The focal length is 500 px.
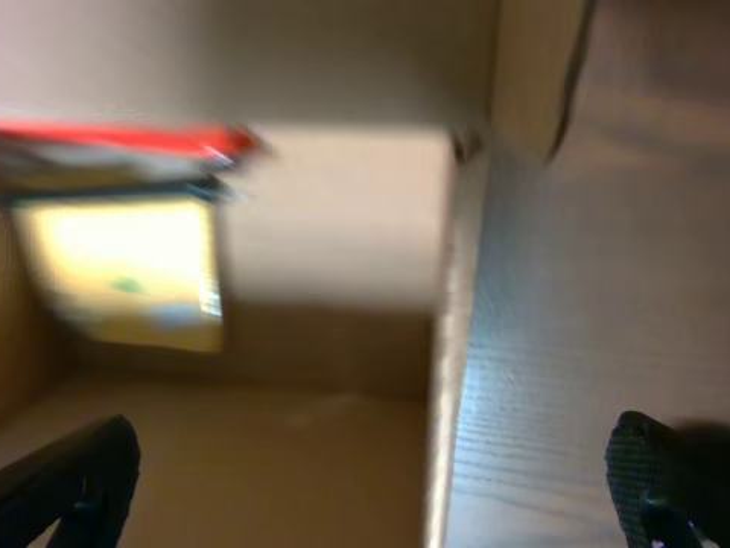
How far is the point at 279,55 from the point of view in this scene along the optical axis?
85mm

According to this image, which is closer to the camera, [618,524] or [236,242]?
[236,242]

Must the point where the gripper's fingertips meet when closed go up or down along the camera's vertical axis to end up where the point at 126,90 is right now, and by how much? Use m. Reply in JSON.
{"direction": "up", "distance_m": 0.069}

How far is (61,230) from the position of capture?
0.206 meters

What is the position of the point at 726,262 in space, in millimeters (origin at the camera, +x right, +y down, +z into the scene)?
(137, -4, 186)

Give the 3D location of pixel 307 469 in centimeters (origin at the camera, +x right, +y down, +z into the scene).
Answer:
(-2.2, 7.5, 19.0)

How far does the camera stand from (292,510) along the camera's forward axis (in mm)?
172

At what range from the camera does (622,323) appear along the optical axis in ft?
0.662

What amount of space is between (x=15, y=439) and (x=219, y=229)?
0.398 feet

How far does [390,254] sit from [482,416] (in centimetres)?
9.1

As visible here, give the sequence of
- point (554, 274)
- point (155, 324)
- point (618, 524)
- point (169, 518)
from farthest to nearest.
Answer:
point (618, 524) → point (155, 324) → point (554, 274) → point (169, 518)

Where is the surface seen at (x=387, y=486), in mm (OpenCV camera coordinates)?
(8, 79, 183)

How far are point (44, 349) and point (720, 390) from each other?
30.2 centimetres

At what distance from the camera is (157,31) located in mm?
86

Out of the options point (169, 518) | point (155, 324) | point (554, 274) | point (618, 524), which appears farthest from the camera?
point (618, 524)

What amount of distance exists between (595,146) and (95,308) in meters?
0.217

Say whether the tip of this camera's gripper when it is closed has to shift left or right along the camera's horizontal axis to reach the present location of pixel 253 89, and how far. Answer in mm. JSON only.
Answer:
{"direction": "left", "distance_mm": 20}

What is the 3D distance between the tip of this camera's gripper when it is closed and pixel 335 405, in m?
0.134

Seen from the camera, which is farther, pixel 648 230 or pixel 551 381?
pixel 551 381

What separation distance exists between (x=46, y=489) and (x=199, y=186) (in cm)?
12.8

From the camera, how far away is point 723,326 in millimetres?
196

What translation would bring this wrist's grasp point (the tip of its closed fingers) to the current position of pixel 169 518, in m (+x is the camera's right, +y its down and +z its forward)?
(-0.067, 0.049, 0.073)

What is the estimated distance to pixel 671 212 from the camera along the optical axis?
0.182 metres

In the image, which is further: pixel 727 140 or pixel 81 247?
pixel 81 247

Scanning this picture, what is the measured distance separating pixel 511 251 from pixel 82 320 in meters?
0.192

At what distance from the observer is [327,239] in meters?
0.203

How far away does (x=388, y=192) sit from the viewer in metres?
0.192
